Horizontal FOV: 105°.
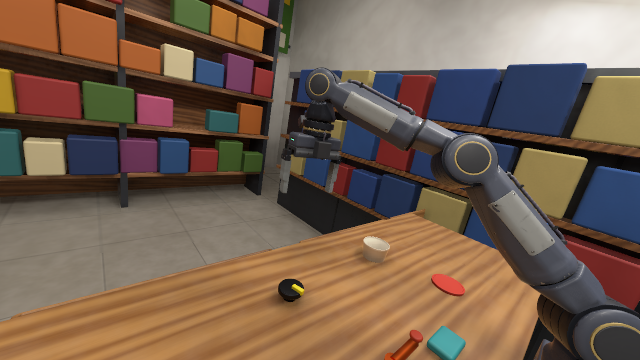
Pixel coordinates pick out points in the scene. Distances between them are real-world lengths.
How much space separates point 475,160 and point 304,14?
17.166 ft

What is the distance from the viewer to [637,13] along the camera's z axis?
1.836 metres

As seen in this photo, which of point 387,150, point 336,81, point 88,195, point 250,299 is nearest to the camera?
point 336,81

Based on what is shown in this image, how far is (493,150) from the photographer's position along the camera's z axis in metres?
0.427

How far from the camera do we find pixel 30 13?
1807mm

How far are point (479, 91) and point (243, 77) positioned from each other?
8.043ft

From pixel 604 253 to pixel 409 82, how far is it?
1420mm

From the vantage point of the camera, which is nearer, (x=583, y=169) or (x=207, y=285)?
(x=207, y=285)

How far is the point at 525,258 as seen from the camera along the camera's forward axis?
415 mm

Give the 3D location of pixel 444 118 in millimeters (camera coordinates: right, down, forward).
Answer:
(830, -410, 1653)

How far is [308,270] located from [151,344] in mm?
424

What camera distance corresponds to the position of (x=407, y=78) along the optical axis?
183.4cm

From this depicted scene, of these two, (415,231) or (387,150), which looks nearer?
(415,231)

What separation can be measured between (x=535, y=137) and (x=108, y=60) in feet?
10.492

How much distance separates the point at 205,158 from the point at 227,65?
1.092 meters

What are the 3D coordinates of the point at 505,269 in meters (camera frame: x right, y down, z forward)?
(0.769, 0.371, 1.028)

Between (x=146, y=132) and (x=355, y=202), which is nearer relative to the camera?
(x=355, y=202)

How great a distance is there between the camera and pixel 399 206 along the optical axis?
1924 mm

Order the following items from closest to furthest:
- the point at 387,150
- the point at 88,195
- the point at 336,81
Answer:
the point at 336,81 → the point at 387,150 → the point at 88,195

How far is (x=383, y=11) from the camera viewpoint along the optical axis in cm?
340.1

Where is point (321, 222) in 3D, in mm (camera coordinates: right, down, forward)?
(17, 479, 2793)

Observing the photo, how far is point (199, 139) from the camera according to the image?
3245mm

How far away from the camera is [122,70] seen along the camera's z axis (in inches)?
89.07
